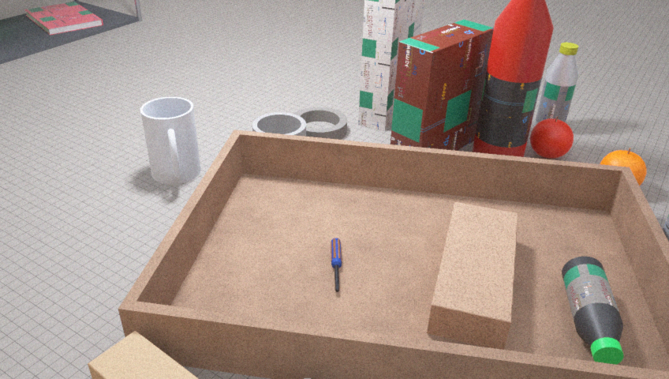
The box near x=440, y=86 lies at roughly 35.8 inches from the camera.
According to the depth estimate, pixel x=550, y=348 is 25.8 inches from the camera.
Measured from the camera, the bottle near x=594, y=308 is 25.4 inches away.
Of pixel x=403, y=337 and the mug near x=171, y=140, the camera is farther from the mug near x=171, y=140.
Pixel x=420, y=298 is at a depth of 28.3 inches.
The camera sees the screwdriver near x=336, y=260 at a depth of 29.7 inches.
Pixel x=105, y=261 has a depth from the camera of 30.1 inches.
